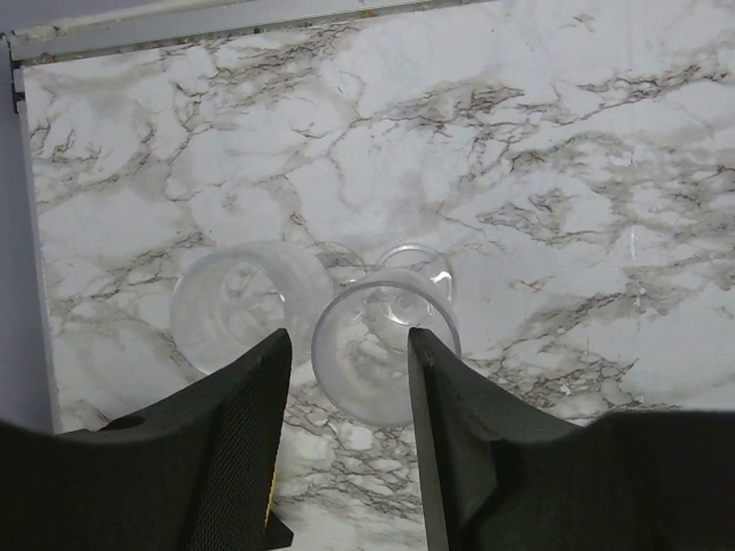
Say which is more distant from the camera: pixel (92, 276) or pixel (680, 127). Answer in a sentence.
The farther one is pixel (92, 276).

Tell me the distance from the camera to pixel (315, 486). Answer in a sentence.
It's roughly 39.2cm from the lens.

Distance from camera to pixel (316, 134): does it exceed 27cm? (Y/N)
Y

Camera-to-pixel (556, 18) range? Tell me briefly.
Somewhere near 33.5cm.

